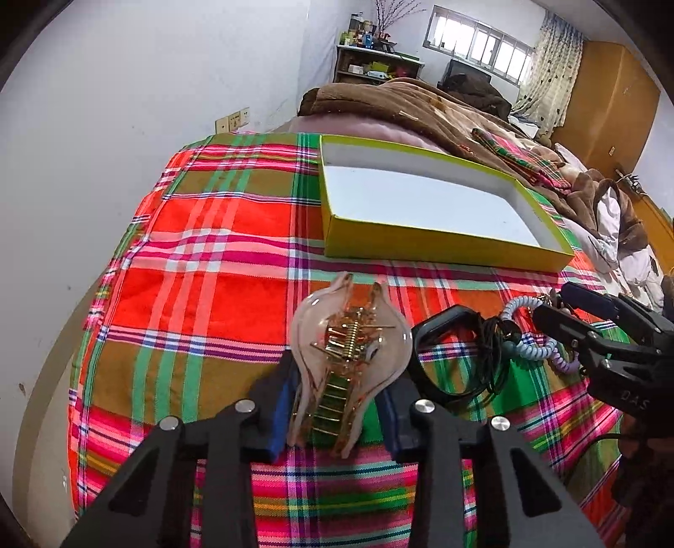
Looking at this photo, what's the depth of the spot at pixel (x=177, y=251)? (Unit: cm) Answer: 15.5
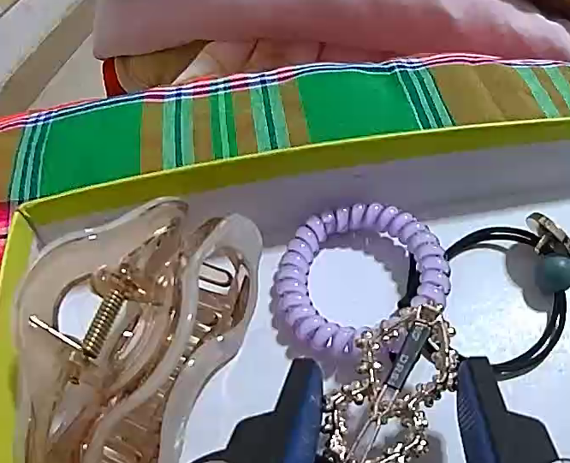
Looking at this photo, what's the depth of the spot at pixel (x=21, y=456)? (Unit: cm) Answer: 10.7
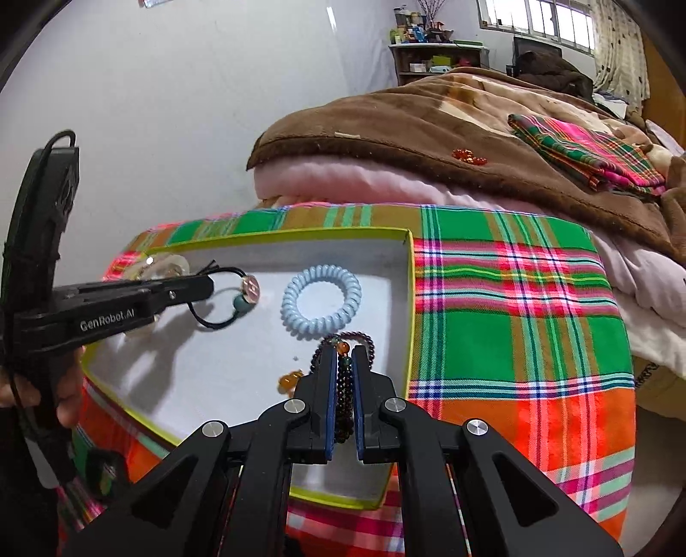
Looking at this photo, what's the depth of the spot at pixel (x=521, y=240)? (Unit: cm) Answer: 17.0
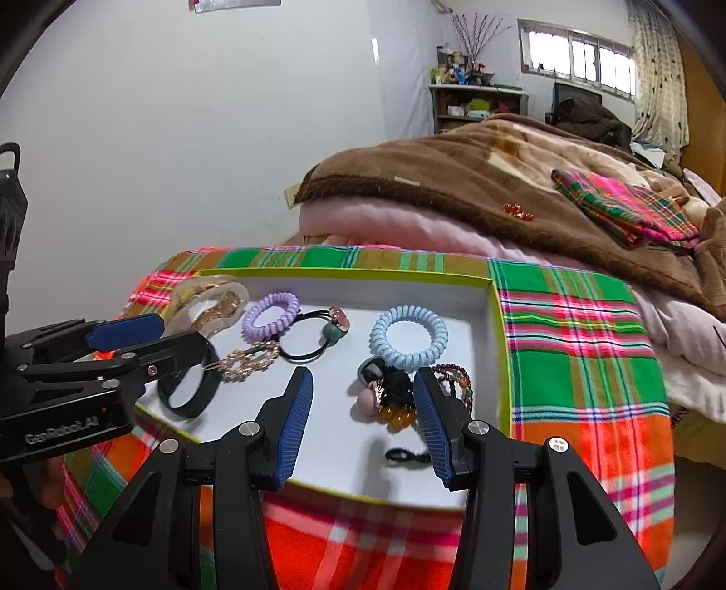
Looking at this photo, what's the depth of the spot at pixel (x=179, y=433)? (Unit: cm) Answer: 13.1
